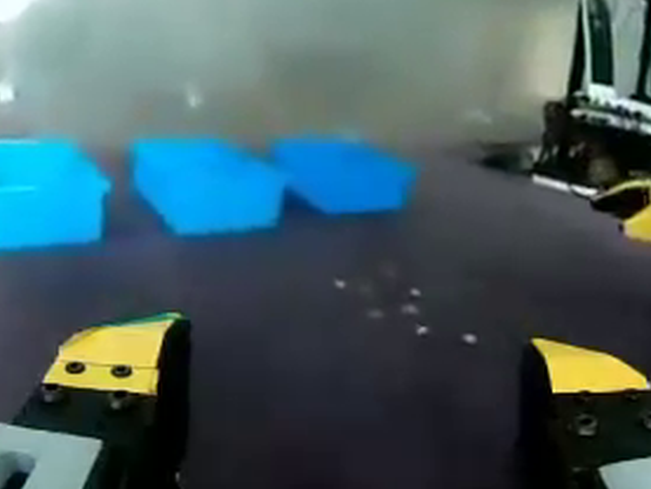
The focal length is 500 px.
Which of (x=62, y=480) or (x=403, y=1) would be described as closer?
(x=62, y=480)

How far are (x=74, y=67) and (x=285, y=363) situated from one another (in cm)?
58.2

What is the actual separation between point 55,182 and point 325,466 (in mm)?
421

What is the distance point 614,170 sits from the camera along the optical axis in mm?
822

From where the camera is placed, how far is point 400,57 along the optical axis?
965 mm

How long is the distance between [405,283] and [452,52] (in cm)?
79.8

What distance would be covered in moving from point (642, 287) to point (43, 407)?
50.0 centimetres

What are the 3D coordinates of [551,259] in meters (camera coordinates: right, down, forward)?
(0.236, 0.025, 0.492)

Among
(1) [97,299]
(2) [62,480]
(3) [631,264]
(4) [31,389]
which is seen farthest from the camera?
(3) [631,264]

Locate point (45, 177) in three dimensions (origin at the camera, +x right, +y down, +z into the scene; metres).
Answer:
(-0.302, -0.056, 0.476)

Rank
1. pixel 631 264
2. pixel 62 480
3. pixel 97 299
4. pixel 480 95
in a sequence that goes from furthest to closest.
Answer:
pixel 480 95 > pixel 631 264 > pixel 97 299 > pixel 62 480

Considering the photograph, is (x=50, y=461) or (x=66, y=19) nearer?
(x=50, y=461)

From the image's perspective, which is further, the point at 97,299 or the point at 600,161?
the point at 600,161

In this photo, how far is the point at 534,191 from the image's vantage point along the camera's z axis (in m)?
0.771

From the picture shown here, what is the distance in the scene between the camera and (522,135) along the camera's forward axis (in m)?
1.322

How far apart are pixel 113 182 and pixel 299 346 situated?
1.243 feet

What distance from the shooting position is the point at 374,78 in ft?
3.109

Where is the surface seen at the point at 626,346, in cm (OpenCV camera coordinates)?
(22.3, 9.1, 32.8)

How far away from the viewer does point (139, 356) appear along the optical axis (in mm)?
95

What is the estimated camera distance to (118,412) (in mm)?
78

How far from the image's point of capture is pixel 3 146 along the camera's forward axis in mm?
438

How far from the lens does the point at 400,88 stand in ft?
3.275

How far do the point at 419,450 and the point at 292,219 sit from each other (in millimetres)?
357
